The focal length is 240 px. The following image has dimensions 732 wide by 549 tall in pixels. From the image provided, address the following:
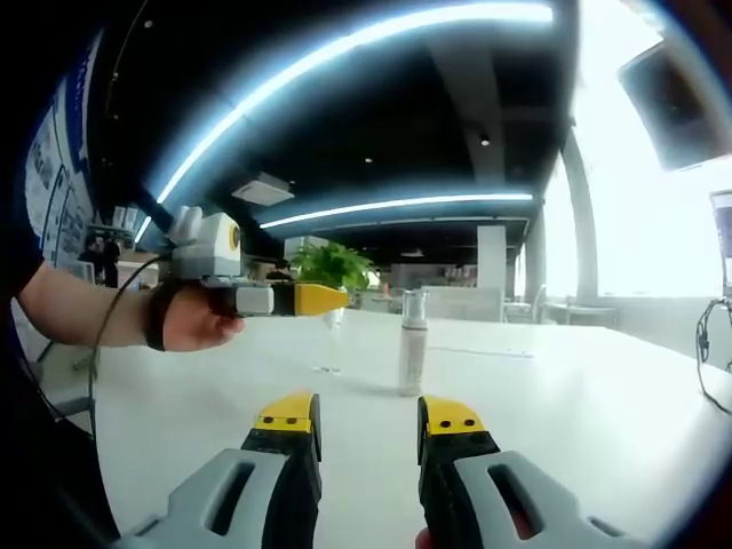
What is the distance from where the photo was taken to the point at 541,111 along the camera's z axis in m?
1.718

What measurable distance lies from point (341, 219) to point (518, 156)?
3.596 metres

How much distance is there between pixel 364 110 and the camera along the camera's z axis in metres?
2.181

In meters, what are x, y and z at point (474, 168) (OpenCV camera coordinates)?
(1.383, -1.627, 2.994)

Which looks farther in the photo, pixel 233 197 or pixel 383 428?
pixel 233 197

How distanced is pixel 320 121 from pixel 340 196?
1.827 m

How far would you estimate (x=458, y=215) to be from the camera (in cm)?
460.9

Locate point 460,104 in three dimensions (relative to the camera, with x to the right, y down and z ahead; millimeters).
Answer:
(859, -1838, 1899)

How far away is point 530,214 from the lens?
4148mm

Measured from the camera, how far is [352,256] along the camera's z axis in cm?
99.0

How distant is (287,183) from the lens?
3737mm

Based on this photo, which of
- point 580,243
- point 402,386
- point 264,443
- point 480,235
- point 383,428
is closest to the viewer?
point 264,443

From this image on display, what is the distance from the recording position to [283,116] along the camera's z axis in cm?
219.1

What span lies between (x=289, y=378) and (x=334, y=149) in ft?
10.731

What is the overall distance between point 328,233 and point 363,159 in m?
2.542

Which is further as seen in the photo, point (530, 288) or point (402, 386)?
point (530, 288)

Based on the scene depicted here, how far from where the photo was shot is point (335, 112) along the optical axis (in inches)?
87.33
